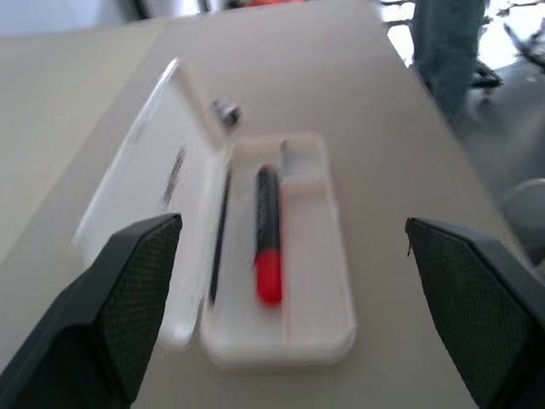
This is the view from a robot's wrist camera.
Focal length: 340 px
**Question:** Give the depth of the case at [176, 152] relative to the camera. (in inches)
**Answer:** ~9.9 in

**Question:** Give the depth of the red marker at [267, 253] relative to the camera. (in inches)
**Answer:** ~8.7 in

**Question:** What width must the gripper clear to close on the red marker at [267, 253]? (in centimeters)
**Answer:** ~1.5 cm

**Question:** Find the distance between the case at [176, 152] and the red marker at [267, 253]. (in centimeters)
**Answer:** ~10.3 cm

